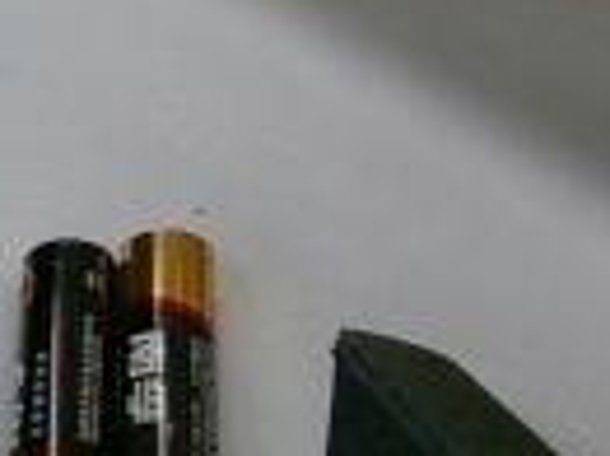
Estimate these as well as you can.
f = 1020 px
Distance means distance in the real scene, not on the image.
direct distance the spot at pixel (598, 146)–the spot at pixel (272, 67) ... 0.054 m
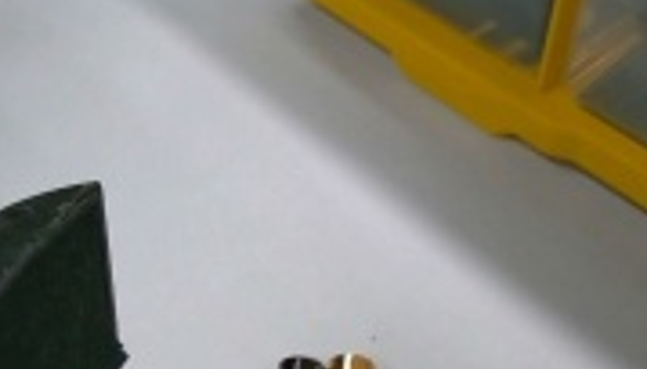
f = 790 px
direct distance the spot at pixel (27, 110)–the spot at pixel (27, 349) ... 0.260 m
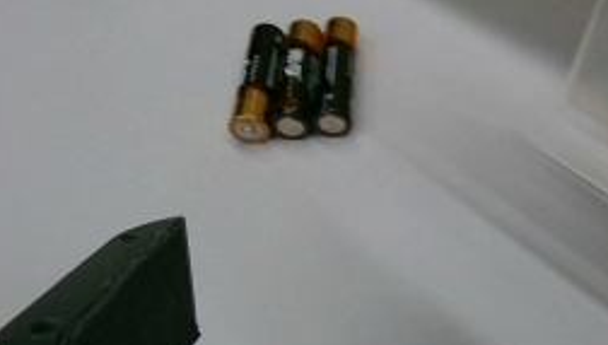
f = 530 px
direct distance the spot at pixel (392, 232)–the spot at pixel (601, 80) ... 0.101 m
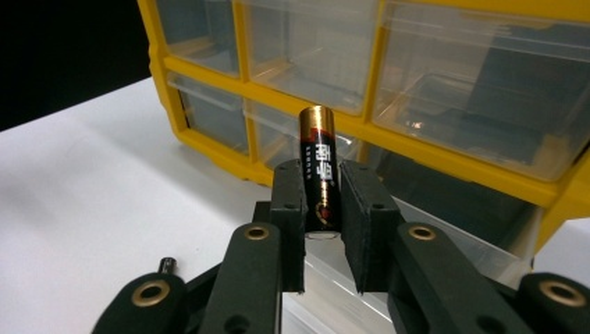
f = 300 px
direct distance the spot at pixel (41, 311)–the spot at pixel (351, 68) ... 0.302 m
